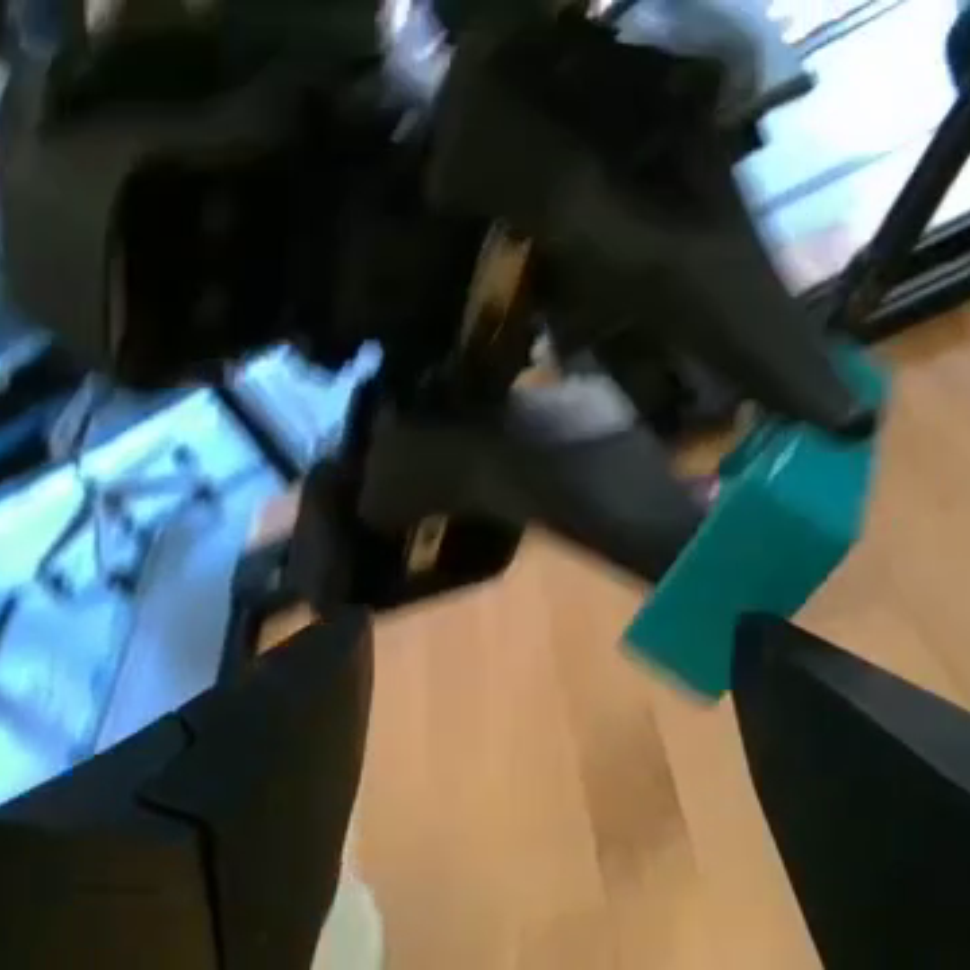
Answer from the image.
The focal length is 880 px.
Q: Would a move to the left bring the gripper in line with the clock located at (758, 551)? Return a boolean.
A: false
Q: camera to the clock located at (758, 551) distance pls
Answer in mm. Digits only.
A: 109
